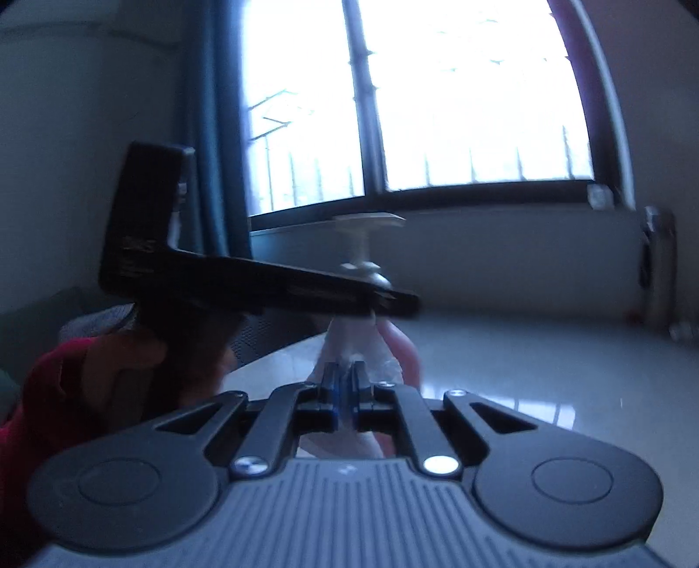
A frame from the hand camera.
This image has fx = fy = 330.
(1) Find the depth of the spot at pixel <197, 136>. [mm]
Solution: 976 mm
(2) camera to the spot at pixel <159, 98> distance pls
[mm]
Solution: 1003 mm
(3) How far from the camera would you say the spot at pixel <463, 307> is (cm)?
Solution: 85.7 cm
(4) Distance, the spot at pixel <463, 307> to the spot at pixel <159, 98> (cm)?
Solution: 142.9 cm
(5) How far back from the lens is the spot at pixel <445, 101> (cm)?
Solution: 87.1 cm
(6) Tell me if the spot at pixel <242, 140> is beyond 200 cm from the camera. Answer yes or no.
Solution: No
